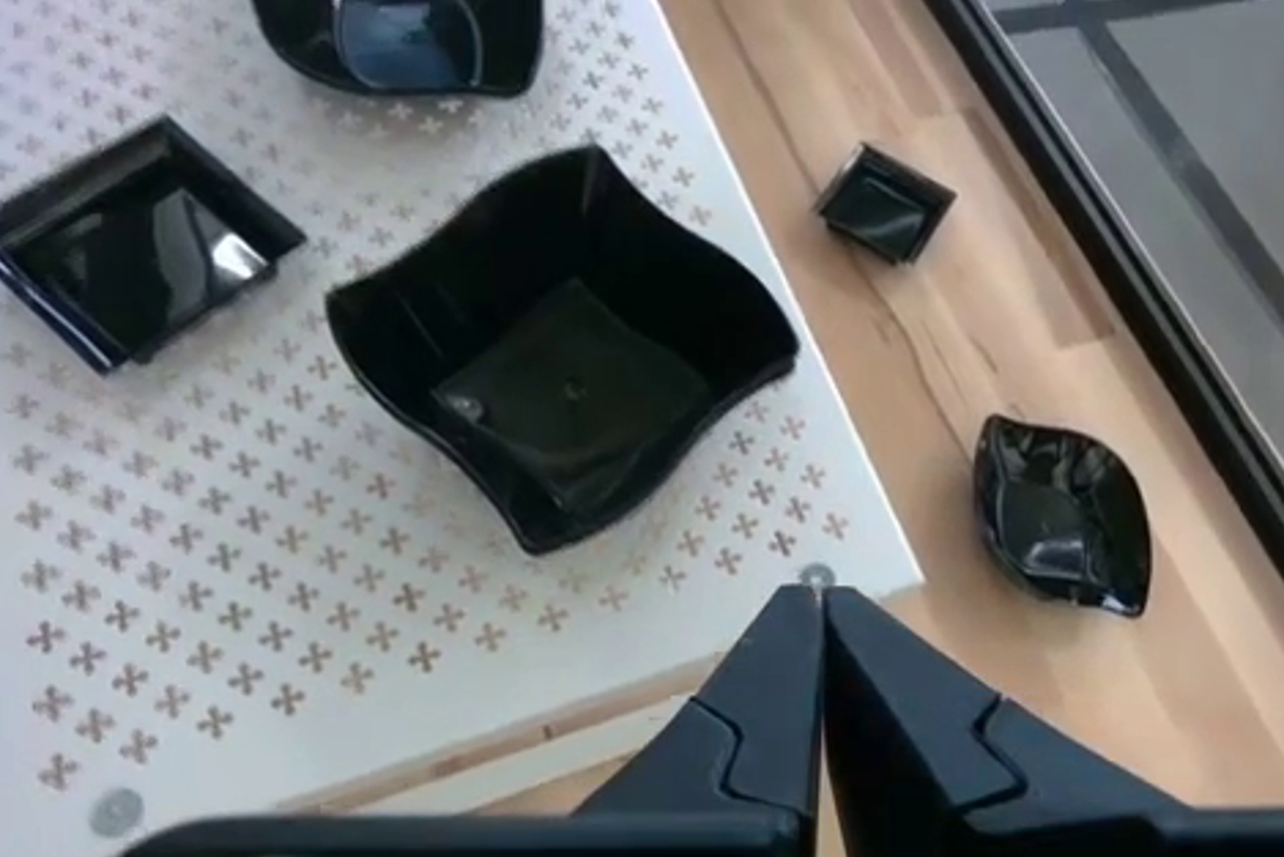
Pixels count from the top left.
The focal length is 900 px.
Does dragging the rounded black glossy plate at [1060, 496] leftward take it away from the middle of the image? no
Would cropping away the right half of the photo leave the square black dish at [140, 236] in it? yes
